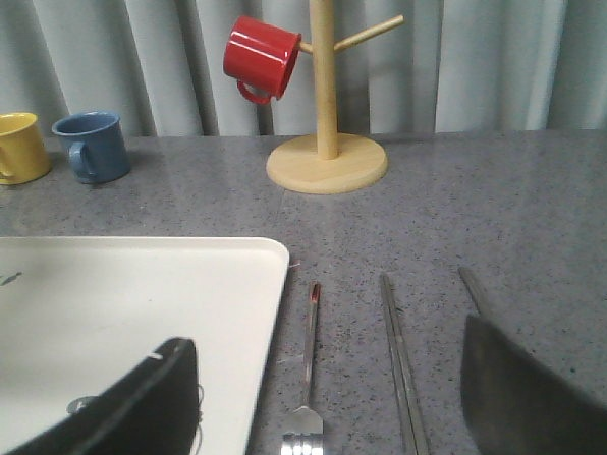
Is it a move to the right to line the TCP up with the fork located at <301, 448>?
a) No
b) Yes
a
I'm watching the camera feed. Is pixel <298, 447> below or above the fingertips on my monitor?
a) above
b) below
b
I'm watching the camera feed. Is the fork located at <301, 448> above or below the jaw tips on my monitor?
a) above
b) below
b
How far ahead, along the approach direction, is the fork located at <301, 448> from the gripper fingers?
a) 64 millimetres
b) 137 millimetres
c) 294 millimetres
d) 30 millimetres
b
